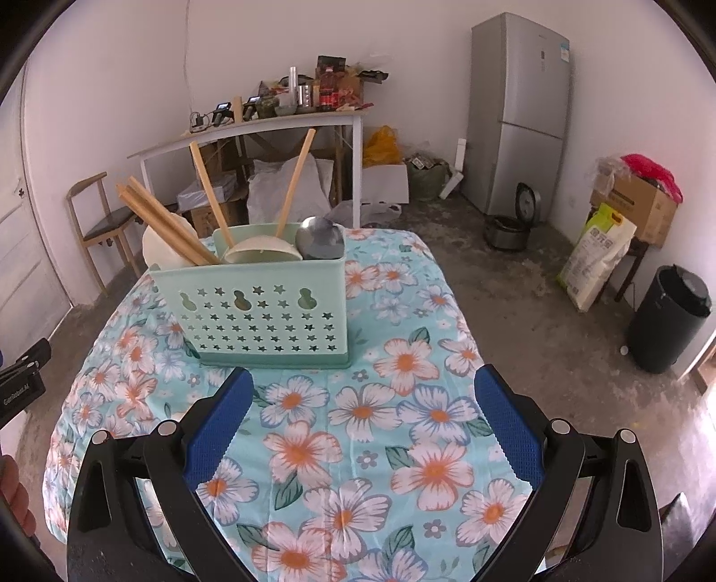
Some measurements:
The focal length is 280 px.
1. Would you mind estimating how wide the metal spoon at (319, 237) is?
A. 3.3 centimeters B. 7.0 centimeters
A. 3.3 centimeters
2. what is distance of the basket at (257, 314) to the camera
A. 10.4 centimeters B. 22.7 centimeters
B. 22.7 centimeters
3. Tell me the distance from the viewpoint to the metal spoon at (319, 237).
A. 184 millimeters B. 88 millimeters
A. 184 millimeters
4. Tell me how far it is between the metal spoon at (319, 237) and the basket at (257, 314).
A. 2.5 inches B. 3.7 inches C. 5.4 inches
B. 3.7 inches
